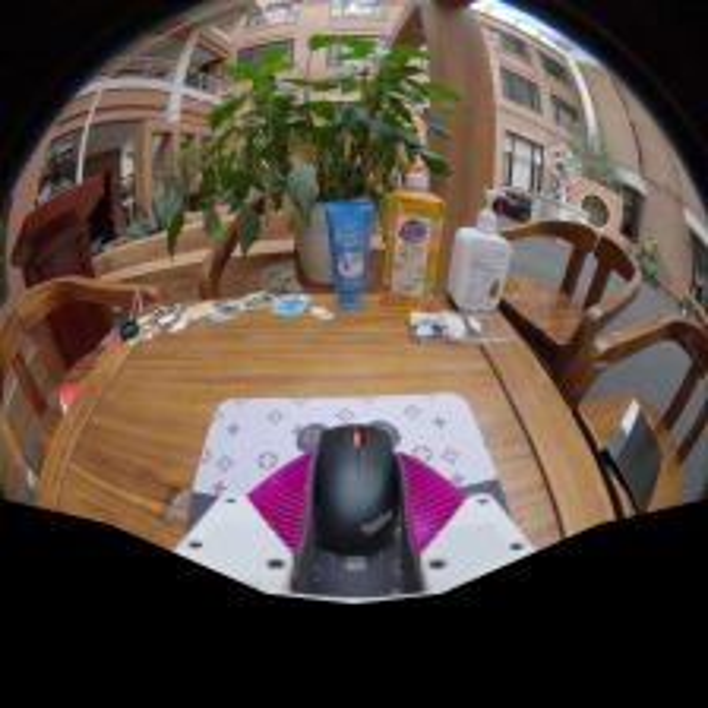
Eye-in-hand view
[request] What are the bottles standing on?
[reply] They are standing on a brown wooden table.
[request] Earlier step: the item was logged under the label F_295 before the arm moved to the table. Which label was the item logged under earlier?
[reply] F_295
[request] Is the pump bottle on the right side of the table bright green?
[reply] No, it is white.
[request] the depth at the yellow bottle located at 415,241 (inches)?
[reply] Around 13.6 inches
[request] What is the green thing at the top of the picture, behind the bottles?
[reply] It is a leafy potted plant.
